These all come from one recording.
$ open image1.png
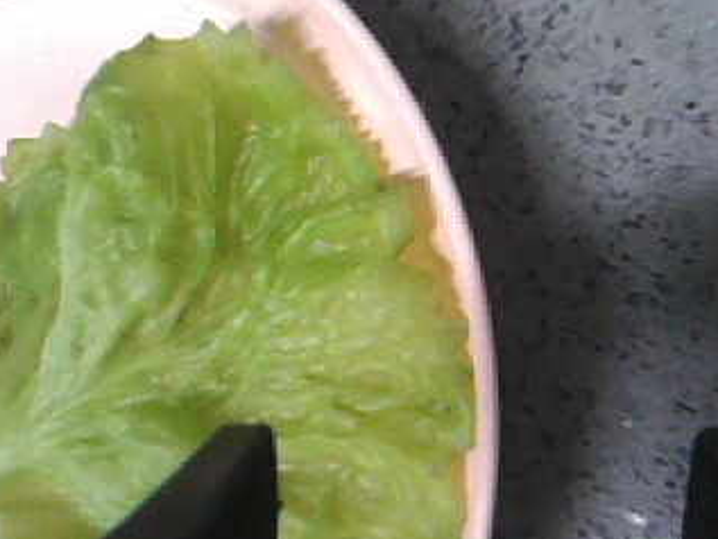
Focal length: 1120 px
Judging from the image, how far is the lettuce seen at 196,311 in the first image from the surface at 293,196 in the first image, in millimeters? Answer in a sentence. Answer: They're about 25 millimeters apart.
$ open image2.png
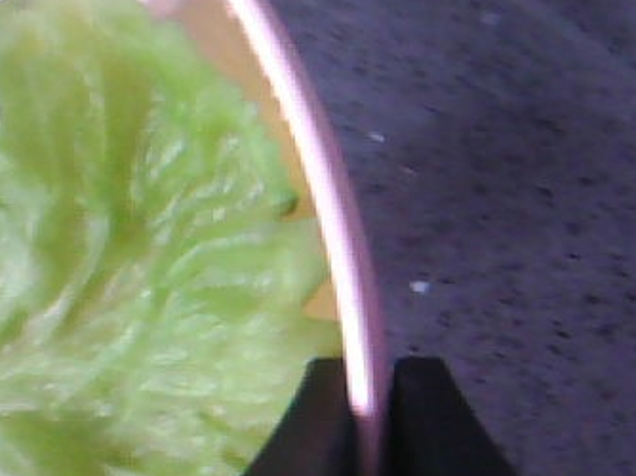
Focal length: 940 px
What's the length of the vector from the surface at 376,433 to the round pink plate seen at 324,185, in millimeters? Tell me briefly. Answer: 29 millimeters or so.
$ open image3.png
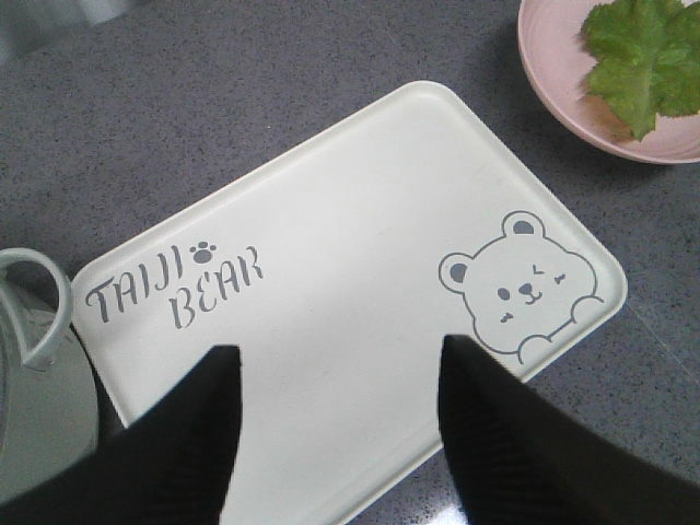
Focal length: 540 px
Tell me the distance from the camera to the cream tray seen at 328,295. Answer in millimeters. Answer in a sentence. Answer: I'd estimate 420 millimeters.
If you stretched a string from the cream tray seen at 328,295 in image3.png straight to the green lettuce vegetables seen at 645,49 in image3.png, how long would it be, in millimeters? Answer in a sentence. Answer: The distance is about 371 millimeters.
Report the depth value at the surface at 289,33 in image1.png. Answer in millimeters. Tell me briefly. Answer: 187 millimeters.
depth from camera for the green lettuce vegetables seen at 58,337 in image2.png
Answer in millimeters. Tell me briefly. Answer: About 149 millimeters from the camera.
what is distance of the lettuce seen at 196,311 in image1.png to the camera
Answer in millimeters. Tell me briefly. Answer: Approximately 193 millimeters.
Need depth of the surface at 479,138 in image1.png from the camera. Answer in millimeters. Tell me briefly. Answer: Approximately 185 millimeters.
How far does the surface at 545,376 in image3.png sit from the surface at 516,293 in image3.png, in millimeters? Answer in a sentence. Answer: It's about 65 millimeters.
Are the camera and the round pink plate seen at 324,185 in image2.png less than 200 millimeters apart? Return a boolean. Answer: True
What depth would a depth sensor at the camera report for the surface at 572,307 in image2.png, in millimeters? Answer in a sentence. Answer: It's roughly 182 millimeters from the lens.
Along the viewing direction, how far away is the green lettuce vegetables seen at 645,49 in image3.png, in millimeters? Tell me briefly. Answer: 501 millimeters, roughly.
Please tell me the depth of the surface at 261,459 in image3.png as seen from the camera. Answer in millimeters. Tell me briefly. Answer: Around 373 millimeters.
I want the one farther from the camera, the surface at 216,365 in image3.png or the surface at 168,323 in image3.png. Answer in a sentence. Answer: I think the surface at 168,323 in image3.png.
